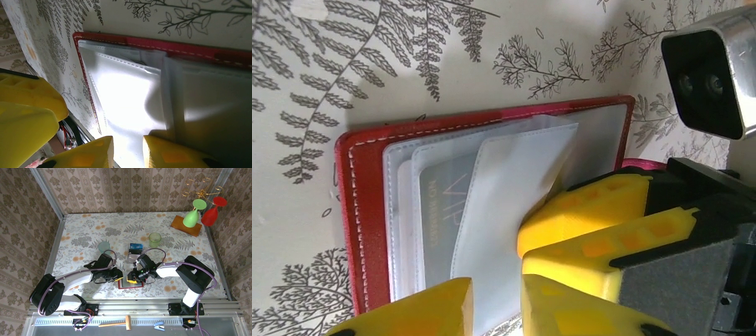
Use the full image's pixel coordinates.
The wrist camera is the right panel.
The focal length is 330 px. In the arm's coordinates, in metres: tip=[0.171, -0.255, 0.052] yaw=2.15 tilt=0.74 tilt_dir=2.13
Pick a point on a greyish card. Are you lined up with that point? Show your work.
Greyish card: pixel (440, 218)
Where the gripper would land if it went straight down: (433, 239)
Offset right in the picture ≈ 0.004 m
Offset up in the picture ≈ 0.007 m
Picture right, in the arm's axes = (cos(yaw), sin(yaw)) = (cos(2.15), sin(2.15)) = (-0.547, 0.837)
Picture up, in the arm's axes = (-sin(yaw), cos(yaw)) = (-0.837, -0.547)
Move = offset right * picture right + offset up * picture up = 0.004 * (-0.547, 0.837) + 0.007 * (-0.837, -0.547) = (-0.008, 0.000) m
Goal = tip + move = (0.171, -0.255) + (-0.008, 0.000) = (0.163, -0.255) m
Distance to move = sqrt((-0.008)^2 + 0.000^2) = 0.008 m
Lined up (within 0.02 m)? 0.008 < 0.02, so yes
